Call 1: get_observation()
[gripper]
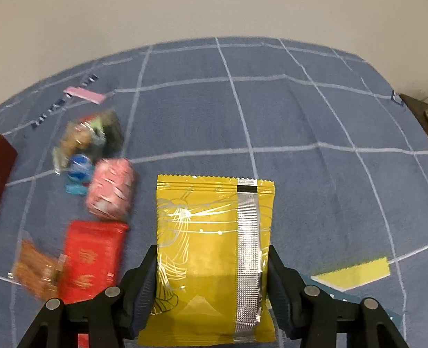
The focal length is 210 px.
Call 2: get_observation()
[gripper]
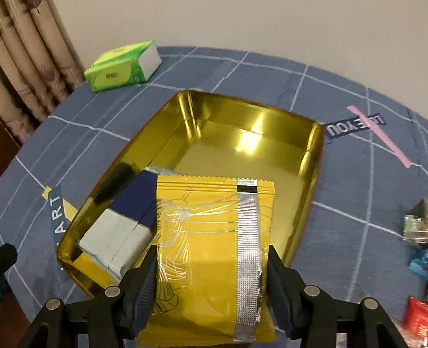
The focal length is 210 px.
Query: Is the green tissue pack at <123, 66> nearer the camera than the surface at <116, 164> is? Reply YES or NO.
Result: NO
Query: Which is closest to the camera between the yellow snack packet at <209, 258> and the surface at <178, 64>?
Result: the yellow snack packet at <209, 258>
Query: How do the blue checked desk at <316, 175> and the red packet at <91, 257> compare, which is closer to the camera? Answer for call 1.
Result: the red packet
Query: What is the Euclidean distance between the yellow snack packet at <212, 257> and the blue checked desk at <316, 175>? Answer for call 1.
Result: about 13.2 centimeters
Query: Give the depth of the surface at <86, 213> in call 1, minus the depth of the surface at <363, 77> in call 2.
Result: -14.2 centimeters
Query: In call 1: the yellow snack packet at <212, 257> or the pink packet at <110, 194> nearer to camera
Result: the yellow snack packet
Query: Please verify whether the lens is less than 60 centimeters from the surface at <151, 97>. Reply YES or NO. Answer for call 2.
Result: YES
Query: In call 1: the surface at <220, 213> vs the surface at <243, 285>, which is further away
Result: the surface at <220, 213>
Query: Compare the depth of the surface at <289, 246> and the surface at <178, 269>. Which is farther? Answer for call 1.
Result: the surface at <289, 246>
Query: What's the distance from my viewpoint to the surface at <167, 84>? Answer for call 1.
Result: about 26.6 centimeters
